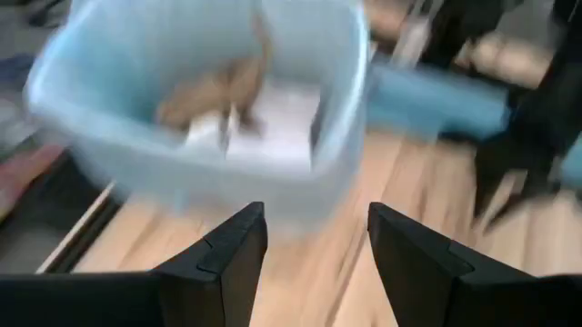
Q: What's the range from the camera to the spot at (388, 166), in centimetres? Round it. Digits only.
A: 50
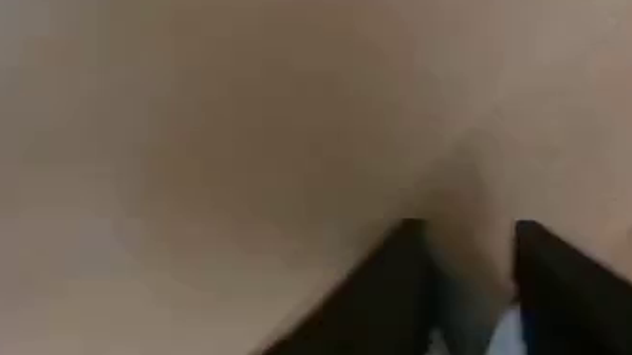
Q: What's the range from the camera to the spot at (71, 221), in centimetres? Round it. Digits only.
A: 10
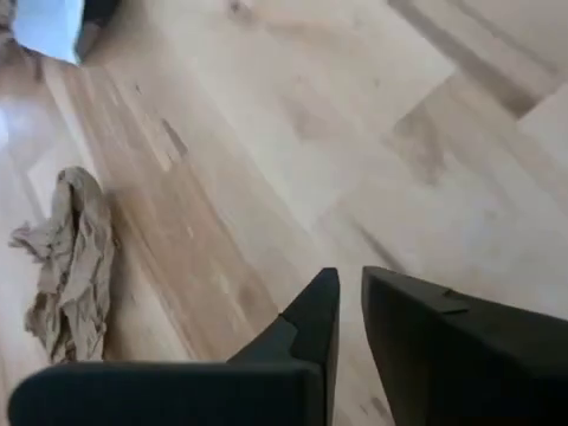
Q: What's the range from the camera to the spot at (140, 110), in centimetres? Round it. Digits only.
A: 23
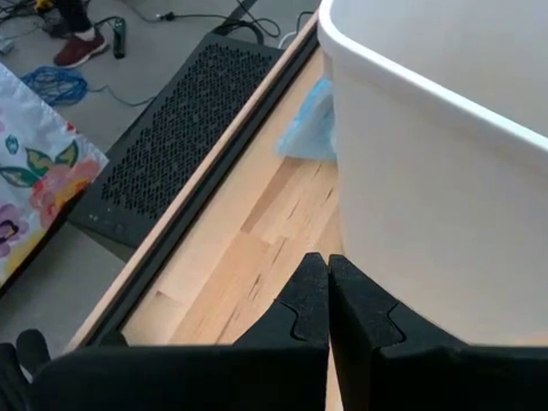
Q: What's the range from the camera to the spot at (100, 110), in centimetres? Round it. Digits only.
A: 176
